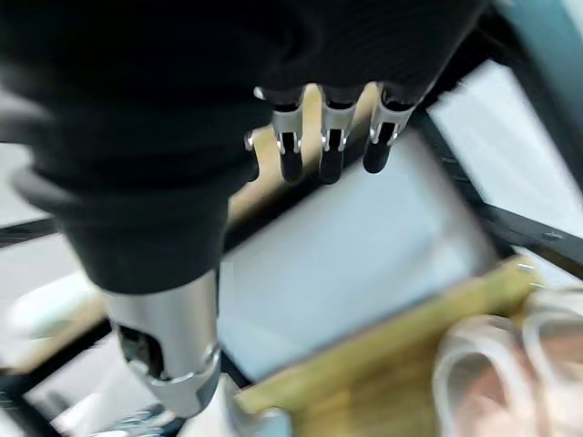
Operator: Need depth of pixel (x=144, y=364) from the camera. Answer in a sentence.
Robot: Pixel (x=144, y=364) lies at roughly 7.2 cm from the camera.
Operator: Pixel (x=283, y=156) is how far from the camera? Answer in a sentence.
Robot: From the lens, pixel (x=283, y=156) is about 15.8 cm away.
Operator: Range to pixel (x=379, y=398)? Answer in a sentence.
Robot: Looking through the camera, pixel (x=379, y=398) is about 41.3 cm away.
